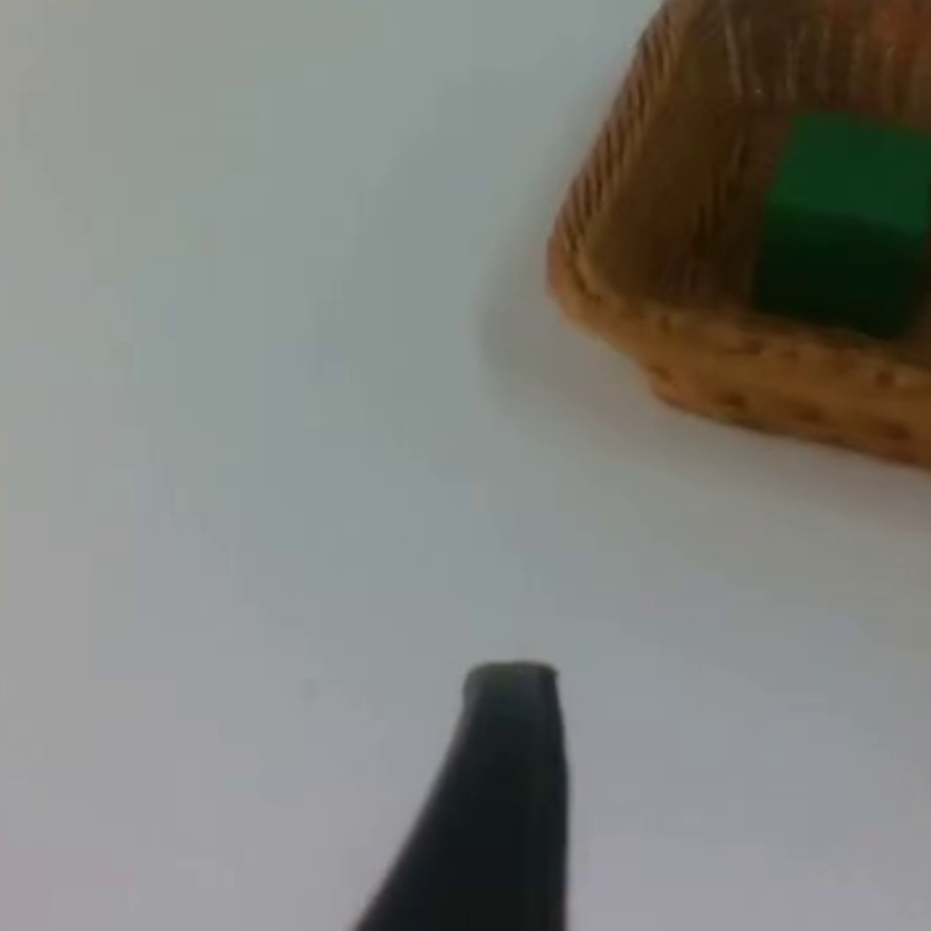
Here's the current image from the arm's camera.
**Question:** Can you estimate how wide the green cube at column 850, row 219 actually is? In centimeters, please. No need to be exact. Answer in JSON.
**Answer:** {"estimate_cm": 5}

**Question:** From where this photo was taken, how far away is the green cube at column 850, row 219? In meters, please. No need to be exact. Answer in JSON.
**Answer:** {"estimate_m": 0.48}

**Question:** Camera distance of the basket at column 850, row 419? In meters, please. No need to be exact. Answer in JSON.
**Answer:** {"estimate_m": 0.47}

